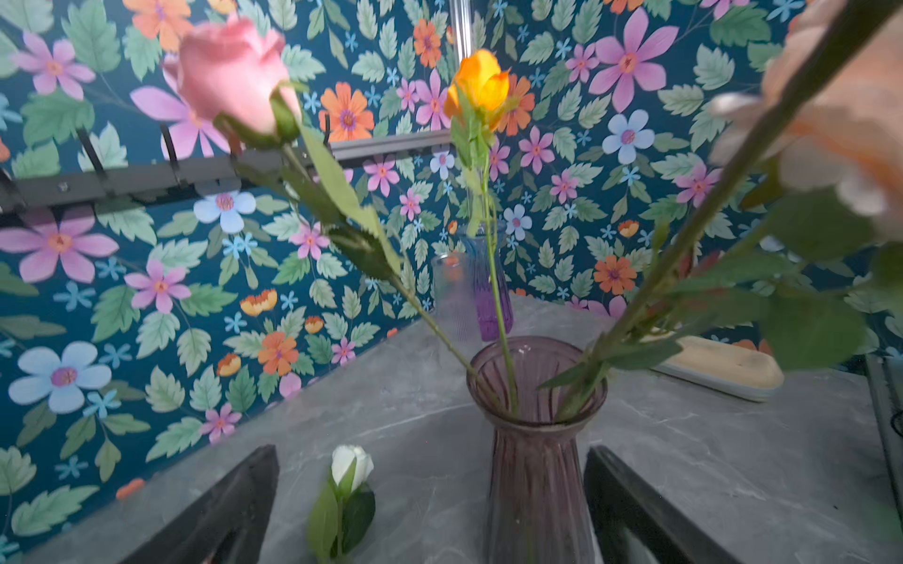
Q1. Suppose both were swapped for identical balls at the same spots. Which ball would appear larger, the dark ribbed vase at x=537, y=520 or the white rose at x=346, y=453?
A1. the dark ribbed vase

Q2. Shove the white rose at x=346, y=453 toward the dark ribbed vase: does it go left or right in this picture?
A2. right

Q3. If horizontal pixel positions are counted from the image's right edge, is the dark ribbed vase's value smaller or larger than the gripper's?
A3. smaller

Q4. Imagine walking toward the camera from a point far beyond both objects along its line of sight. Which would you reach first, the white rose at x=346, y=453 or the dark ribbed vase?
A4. the white rose

